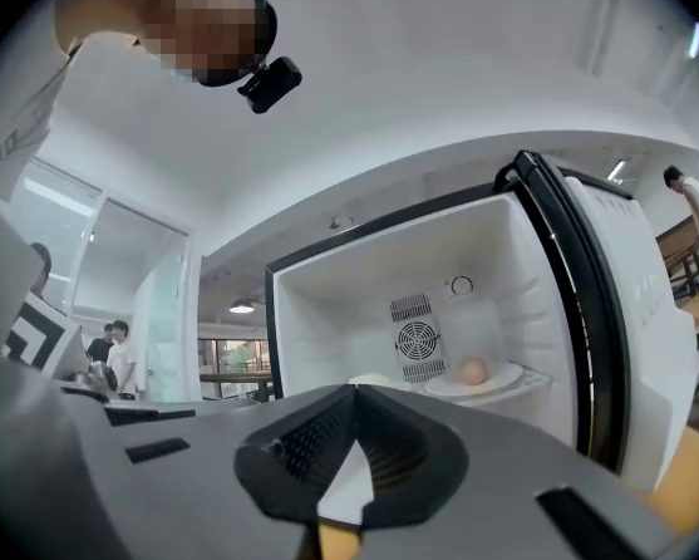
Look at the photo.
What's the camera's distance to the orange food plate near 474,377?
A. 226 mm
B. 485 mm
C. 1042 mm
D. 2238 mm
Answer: A
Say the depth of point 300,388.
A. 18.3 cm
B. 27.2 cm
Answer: B
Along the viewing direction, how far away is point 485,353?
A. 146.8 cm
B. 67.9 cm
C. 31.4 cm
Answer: C
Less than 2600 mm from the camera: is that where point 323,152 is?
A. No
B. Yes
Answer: B
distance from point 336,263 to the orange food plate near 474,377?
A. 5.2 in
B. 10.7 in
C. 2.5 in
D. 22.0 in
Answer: B
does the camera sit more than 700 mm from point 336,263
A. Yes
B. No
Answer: B
